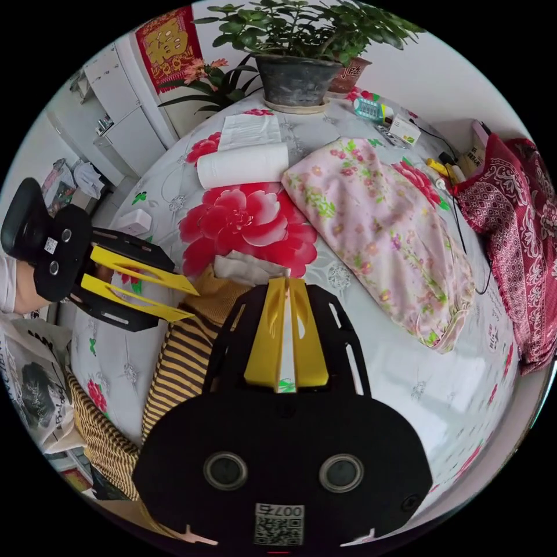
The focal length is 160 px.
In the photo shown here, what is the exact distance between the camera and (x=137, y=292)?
169 millimetres

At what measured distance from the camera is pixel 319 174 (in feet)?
0.49

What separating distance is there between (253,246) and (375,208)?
137 mm

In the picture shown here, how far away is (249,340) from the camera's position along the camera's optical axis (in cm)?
7.4

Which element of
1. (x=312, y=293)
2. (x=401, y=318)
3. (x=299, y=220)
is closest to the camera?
(x=312, y=293)

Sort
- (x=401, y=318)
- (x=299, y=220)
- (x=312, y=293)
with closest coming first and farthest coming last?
1. (x=312, y=293)
2. (x=401, y=318)
3. (x=299, y=220)

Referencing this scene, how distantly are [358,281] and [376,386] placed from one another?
12.6 centimetres

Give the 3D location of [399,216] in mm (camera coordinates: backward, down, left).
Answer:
(-132, -70, -124)

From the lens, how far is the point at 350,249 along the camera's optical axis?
5.92 inches

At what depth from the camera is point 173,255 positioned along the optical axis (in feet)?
0.58

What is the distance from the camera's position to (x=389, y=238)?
13.2 centimetres

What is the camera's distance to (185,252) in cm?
17.7

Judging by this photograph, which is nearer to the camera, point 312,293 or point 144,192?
point 312,293

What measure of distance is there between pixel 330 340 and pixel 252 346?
0.04 metres

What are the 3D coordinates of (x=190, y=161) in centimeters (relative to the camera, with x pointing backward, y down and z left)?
(-20.4, -20.7, 14.9)

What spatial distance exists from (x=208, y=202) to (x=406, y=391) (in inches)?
14.24

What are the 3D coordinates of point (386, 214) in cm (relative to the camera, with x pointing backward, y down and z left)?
(-13.7, -7.0, -10.9)

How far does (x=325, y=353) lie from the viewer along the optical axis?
6.7 cm

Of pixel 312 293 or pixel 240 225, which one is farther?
pixel 240 225

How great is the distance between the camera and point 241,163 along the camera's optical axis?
0.518 feet

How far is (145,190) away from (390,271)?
37.1cm
